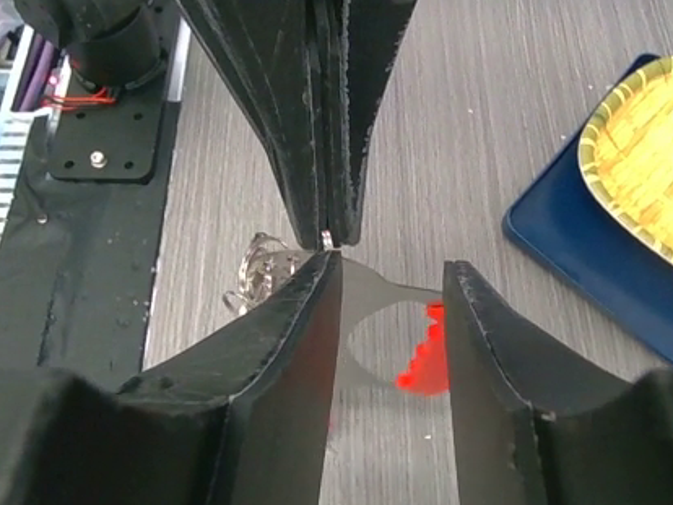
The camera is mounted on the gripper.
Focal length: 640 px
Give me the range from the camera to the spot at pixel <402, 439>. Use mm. Approx. 384 mm.
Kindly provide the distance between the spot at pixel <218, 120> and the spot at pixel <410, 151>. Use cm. Approx. 14.1 cm.
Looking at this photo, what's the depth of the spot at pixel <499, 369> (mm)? Approx. 83 mm.
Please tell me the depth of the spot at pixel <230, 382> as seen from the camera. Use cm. Approx. 8.0 cm.
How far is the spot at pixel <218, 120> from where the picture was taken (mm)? Approx. 467 mm.
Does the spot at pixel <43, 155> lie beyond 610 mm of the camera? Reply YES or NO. NO.
